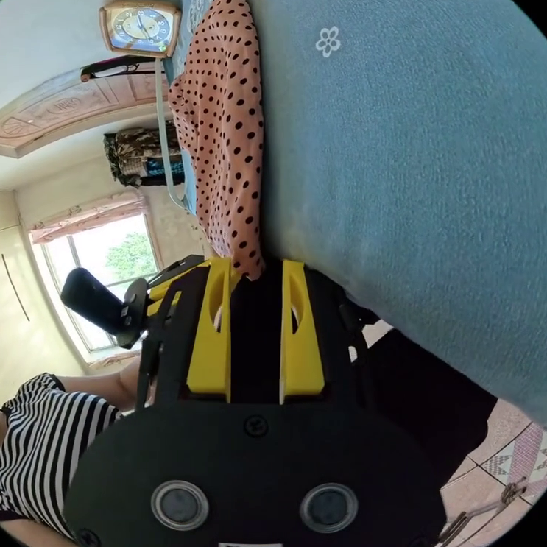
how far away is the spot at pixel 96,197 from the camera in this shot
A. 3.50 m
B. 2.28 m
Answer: B
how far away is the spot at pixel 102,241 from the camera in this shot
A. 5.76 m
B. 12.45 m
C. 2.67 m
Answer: C
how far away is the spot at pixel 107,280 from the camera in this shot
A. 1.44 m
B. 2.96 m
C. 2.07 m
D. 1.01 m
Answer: B
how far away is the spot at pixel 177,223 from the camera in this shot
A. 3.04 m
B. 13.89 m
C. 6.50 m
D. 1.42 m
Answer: A
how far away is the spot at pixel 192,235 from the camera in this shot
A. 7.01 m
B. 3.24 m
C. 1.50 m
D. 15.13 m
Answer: B
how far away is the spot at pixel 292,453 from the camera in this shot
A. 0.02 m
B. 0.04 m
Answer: B
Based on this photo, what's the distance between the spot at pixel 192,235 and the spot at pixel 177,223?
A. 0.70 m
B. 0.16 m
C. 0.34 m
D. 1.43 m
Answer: C
